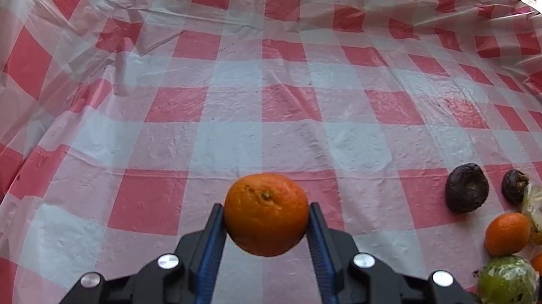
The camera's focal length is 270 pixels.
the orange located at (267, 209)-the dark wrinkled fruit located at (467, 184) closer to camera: the orange
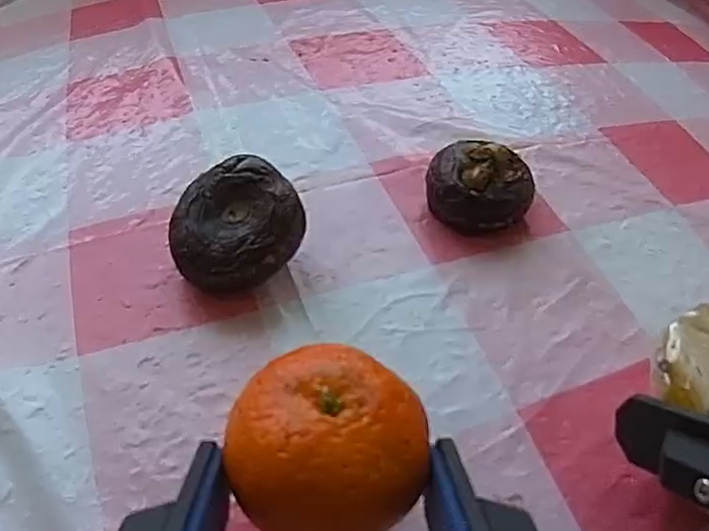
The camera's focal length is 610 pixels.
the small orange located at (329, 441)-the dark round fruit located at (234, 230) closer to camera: the small orange
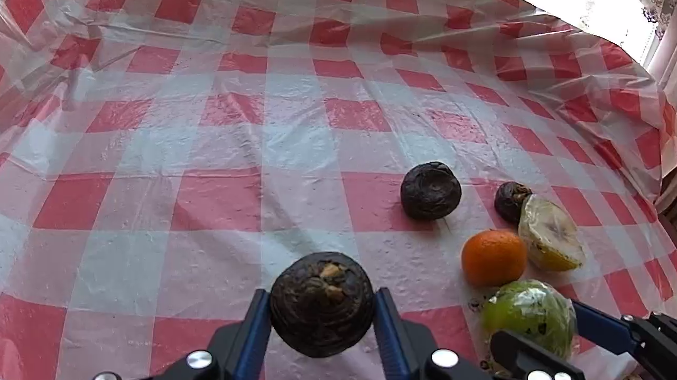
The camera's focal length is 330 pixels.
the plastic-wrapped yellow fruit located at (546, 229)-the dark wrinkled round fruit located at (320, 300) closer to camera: the dark wrinkled round fruit
